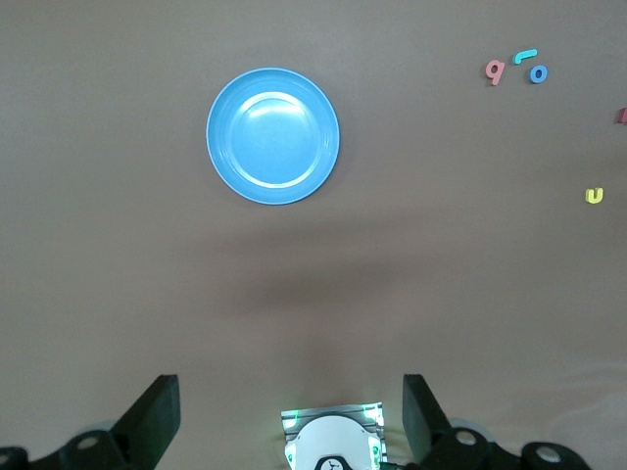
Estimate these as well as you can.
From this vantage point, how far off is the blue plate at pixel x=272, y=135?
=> 0.580 meters
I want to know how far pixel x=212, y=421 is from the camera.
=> 0.725 meters
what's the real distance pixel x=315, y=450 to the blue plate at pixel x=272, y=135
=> 0.544 meters
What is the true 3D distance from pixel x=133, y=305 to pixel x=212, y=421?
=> 0.272 meters
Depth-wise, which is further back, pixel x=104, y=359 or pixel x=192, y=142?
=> pixel x=104, y=359
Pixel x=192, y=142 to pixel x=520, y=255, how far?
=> 0.572 meters
